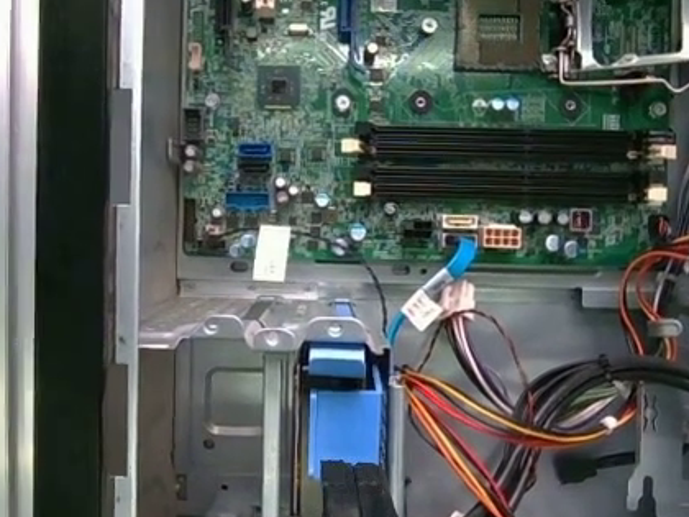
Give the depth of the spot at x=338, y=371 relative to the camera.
186 millimeters
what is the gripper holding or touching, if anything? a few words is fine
looks like a blue plastic part
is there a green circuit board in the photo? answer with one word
yes
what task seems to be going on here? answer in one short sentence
a gripper seems to be handling a blue part inside an open computer case.
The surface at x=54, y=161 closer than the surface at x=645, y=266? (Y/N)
Y
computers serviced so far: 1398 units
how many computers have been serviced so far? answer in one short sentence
1398 units have been serviced so far.
